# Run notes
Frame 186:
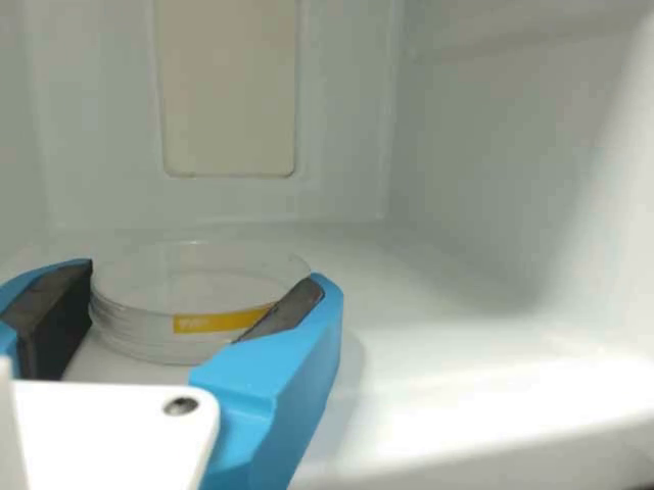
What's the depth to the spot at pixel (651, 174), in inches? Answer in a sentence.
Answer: I'd say 6 in.
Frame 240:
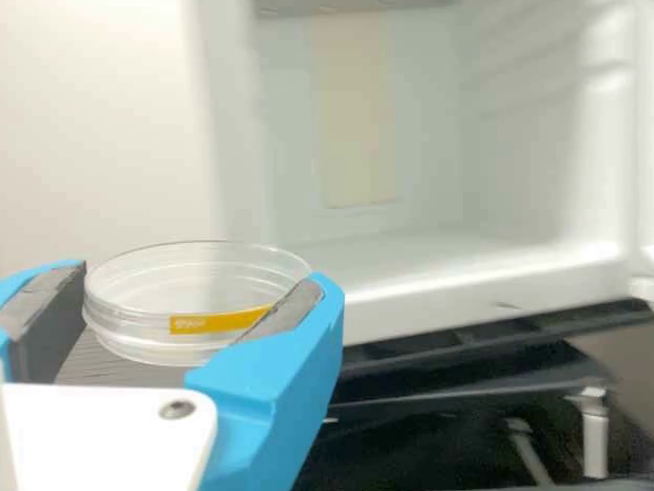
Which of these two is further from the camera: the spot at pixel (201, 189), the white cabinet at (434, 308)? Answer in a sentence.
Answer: The more distant is the spot at pixel (201, 189).
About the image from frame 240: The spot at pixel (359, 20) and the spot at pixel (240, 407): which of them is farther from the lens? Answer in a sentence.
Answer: The farther one is the spot at pixel (359, 20).
